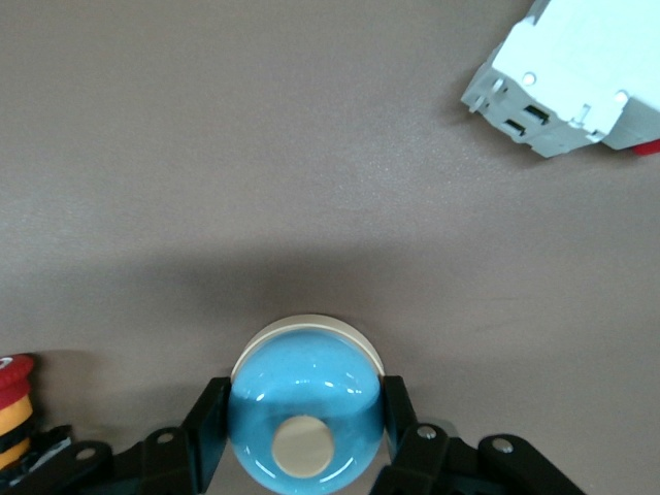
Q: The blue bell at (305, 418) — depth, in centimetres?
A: 13 cm from the camera.
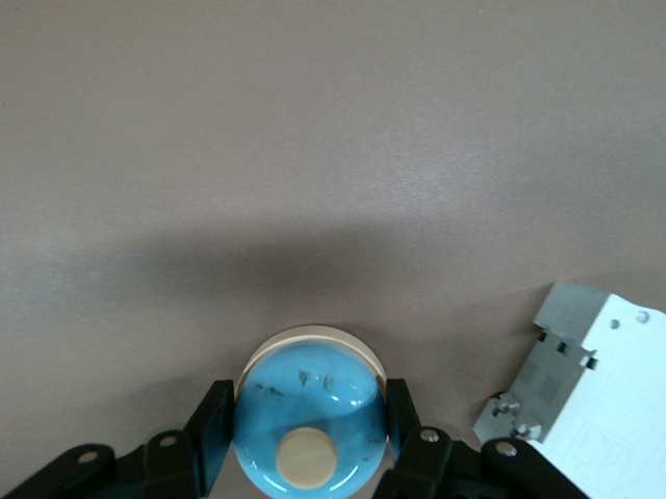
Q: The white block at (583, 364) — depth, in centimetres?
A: 14 cm from the camera.
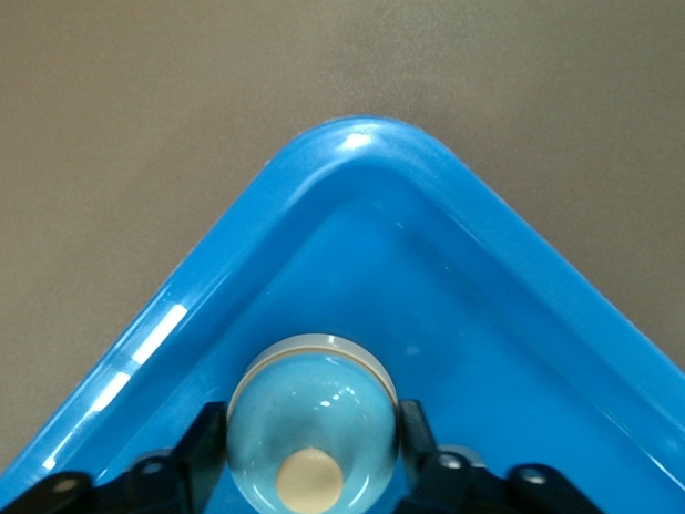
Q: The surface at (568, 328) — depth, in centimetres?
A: 14 cm from the camera.
